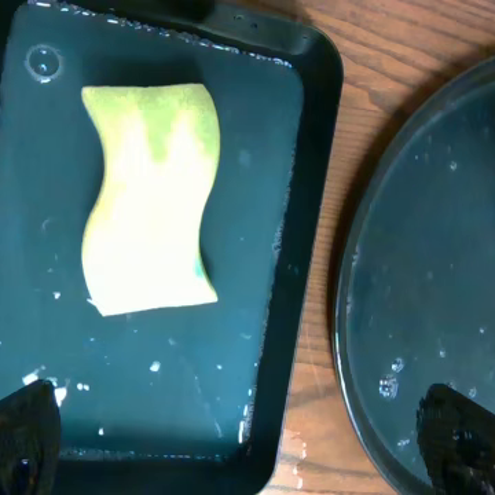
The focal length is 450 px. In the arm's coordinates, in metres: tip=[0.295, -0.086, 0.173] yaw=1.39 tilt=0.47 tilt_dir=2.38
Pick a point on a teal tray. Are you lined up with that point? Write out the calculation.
Teal tray: at (3, 316)
Where the gripper would land: (162, 292)
Gap right in the image ≈ -0.084 m
Gap up in the image ≈ -0.016 m
Image right, in the arm's axes = (cos(yaw), sin(yaw)) = (cos(1.39), sin(1.39)) = (0.180, 0.984)
Image up, in the arm's axes = (-sin(yaw), cos(yaw)) = (-0.984, 0.180)
Move = gap right · image right + gap up · image up = -0.084 · (0.180, 0.984) + (-0.016) · (-0.984, 0.180) = (0.001, -0.086) m
New position = tip + move = (0.295, -0.086) + (0.001, -0.086) = (0.296, -0.172) m
Distance to move = √(0.001² + (-0.086)²) = 0.086 m
Lined up (within 0.02 m)? 0.086 ≥ 0.02, so no
